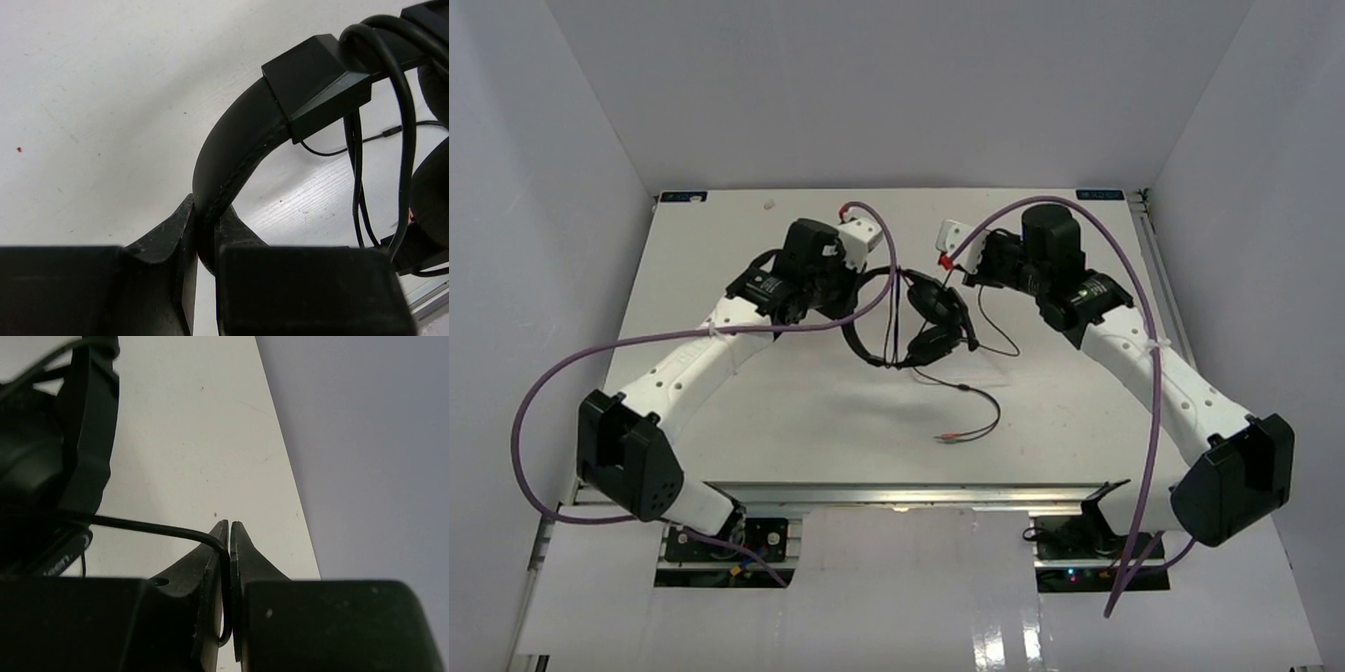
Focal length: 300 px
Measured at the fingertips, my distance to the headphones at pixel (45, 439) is 0.087 m.
